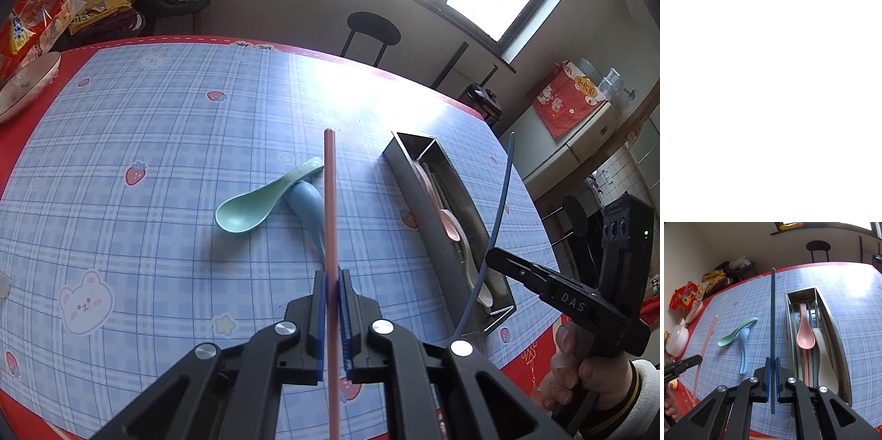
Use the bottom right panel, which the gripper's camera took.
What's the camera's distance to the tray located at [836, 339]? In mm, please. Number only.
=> 159
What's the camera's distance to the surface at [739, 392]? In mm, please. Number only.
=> 63
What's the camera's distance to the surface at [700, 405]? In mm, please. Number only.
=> 43
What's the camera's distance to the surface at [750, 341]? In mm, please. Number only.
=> 277
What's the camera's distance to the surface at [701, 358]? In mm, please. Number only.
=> 170
